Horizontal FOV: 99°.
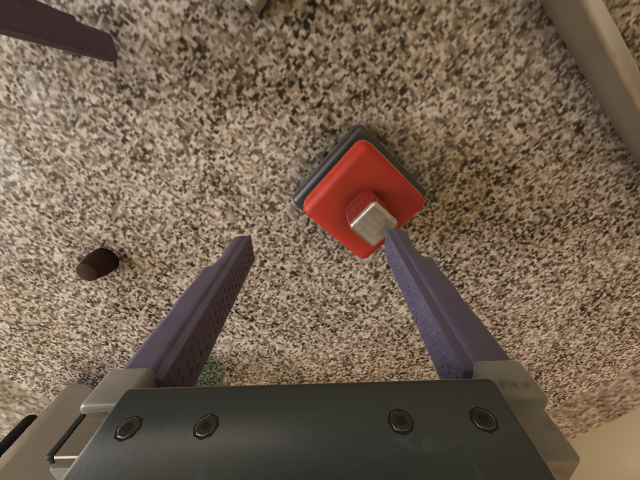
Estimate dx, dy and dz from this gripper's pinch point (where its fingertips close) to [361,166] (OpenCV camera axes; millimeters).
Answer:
(32, -59, 38)

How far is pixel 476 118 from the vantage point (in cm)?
24.5

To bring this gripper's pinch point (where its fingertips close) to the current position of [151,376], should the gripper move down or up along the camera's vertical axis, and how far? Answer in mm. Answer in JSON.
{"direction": "down", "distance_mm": 34}

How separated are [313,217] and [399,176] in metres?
0.075

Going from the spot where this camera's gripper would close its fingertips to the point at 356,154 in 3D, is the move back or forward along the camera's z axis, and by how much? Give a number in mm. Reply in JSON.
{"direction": "forward", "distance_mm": 36}

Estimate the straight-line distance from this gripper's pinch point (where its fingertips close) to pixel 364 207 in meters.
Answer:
0.042

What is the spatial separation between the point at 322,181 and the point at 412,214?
7.9 cm

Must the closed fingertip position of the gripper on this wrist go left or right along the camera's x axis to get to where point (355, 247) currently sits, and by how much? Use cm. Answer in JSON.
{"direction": "right", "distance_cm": 3.2}

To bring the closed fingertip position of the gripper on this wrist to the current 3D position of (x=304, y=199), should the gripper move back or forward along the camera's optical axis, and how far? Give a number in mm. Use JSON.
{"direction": "forward", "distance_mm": 77}

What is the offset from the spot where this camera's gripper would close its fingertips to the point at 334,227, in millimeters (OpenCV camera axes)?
(13, -13, 59)

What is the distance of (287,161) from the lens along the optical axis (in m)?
0.259

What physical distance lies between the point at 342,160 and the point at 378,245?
0.078 m

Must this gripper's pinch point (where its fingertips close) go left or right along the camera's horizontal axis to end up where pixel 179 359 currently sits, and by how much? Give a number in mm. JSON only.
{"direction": "left", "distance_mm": 42}

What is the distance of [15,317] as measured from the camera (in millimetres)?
333

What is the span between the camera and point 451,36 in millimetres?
219

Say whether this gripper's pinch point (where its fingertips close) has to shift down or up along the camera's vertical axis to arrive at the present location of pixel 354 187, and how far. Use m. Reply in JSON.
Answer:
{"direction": "up", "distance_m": 0.044}

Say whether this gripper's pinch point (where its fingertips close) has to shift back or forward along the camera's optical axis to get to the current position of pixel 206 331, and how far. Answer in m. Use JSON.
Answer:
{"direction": "back", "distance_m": 0.066}

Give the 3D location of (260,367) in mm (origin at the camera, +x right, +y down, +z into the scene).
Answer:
(-81, 174, 372)

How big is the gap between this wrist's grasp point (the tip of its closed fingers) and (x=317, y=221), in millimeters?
61

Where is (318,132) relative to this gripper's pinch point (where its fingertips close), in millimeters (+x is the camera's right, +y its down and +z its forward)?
(0, -101, 80)
